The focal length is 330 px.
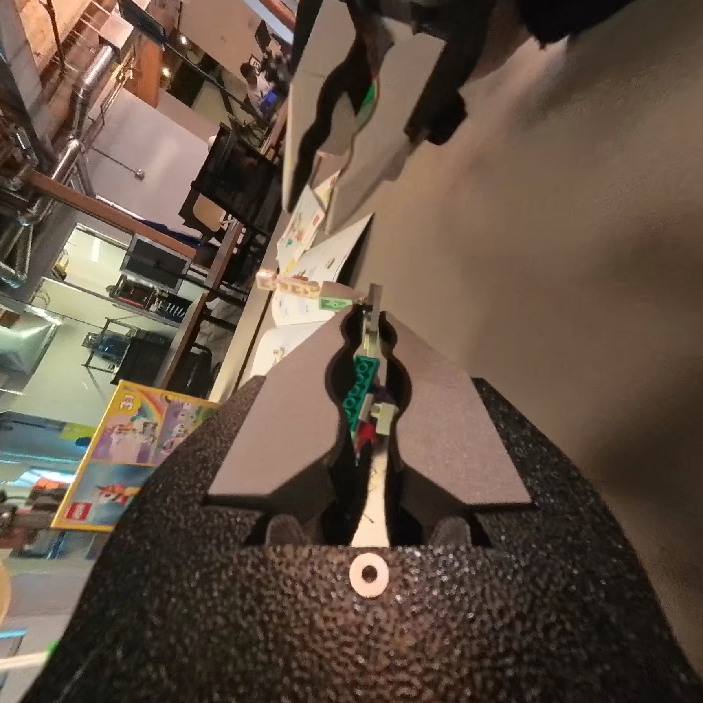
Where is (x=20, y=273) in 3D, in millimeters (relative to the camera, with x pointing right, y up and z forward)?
(-4250, 1006, 4396)

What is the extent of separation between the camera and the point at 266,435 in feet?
0.256

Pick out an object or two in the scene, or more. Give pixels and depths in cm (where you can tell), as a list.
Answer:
- grey table [567, 253]: 14.6 cm
- yellow lego box [114, 451]: 46.3 cm
- thin grey lego plate [373, 306]: 14.4 cm
- green brick [361, 383]

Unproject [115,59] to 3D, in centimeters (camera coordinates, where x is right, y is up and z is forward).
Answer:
(-334.4, 415.5, 475.5)

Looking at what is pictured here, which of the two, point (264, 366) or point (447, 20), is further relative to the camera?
point (264, 366)

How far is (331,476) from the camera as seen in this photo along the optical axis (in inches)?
2.79

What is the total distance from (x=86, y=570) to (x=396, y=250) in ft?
18.678

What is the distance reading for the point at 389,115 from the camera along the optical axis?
0.522 feet

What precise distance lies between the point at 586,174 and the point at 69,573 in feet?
18.852

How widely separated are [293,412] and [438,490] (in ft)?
0.129

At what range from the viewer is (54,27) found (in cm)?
364.9

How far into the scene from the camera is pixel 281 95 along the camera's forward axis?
3.036 metres

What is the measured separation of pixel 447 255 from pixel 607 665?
8.10 inches

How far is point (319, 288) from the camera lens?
156 millimetres

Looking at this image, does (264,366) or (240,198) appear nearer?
(264,366)

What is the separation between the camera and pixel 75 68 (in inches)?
178.96

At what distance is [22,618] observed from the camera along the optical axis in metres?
3.720

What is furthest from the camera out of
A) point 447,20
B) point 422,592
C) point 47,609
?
point 47,609
